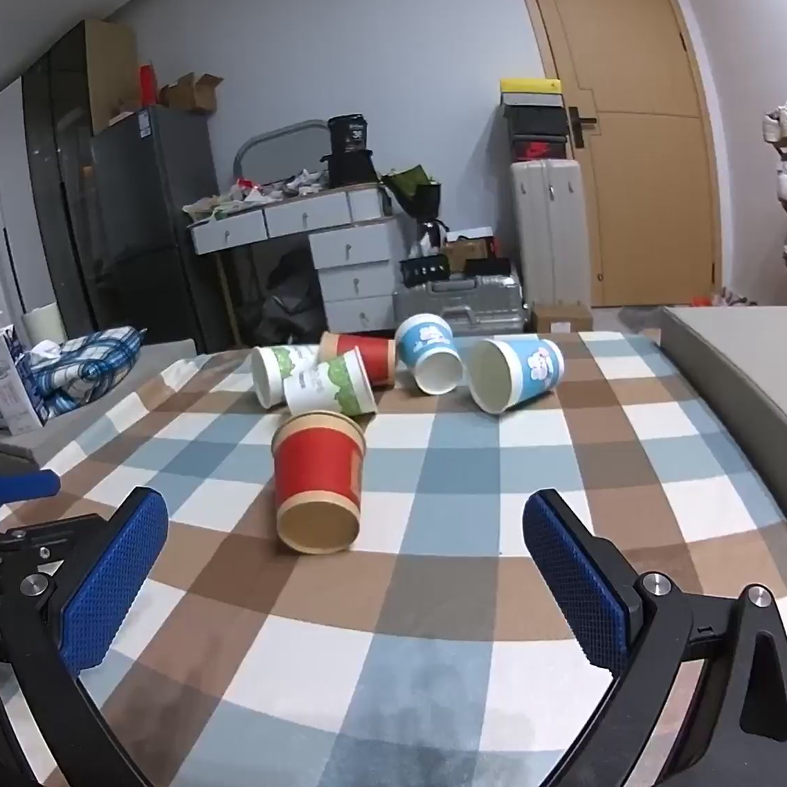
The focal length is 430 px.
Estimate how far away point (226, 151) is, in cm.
219.4
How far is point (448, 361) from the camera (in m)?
0.441
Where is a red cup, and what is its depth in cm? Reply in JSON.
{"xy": [318, 448], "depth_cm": 28.1}
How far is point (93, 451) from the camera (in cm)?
44.7
